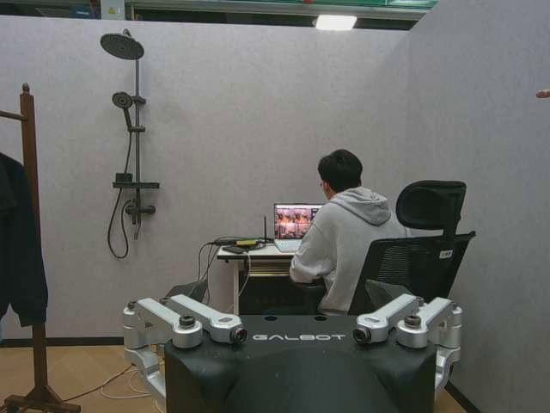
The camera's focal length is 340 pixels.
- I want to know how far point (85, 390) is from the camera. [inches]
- I'd estimate 72.6 inches.
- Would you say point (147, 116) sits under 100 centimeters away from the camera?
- No
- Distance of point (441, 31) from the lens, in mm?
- About 1937 millimeters.
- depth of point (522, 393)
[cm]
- The depth is 135.6 centimeters.
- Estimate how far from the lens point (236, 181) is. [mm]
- About 2325 millimeters from the camera.
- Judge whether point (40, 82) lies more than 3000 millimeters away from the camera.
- No
